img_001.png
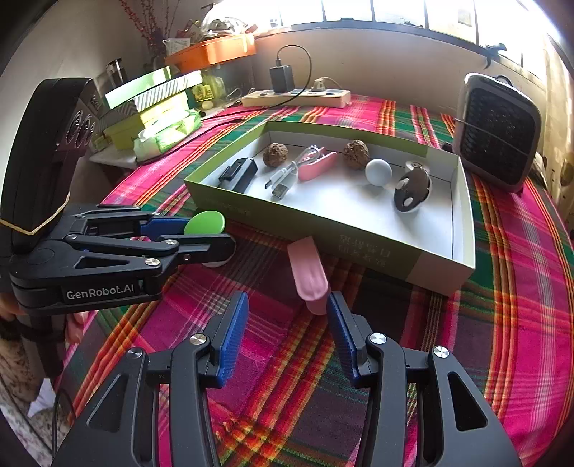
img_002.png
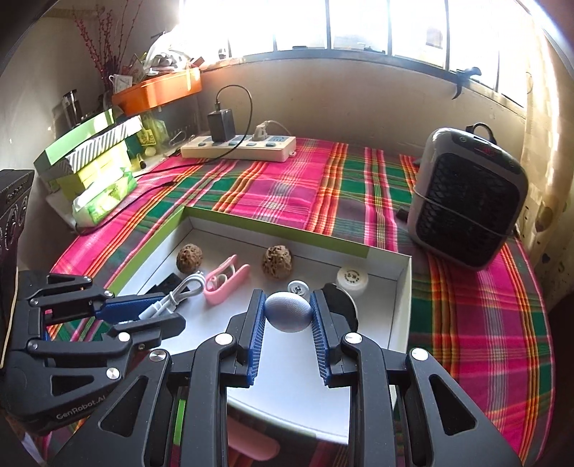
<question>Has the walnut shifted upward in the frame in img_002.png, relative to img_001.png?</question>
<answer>no</answer>
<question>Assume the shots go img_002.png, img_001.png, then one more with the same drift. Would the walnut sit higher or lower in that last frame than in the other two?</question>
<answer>higher</answer>
